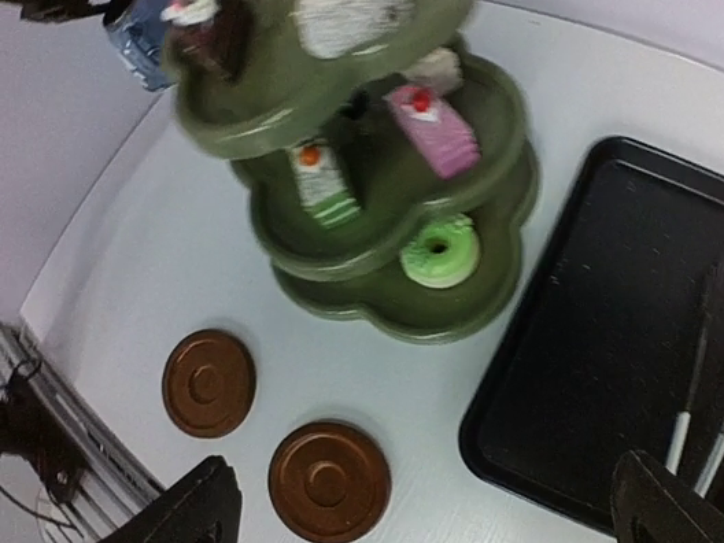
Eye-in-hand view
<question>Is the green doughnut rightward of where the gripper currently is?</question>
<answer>Yep.</answer>
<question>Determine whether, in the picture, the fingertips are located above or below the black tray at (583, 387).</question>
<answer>Below.</answer>
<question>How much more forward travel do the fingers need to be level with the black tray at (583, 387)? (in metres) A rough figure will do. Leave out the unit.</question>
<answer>0.22</answer>
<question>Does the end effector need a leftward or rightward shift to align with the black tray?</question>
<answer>right</answer>
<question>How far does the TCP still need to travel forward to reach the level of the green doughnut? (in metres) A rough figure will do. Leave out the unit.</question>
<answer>0.29</answer>
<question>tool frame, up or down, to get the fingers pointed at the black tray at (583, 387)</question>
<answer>down</answer>
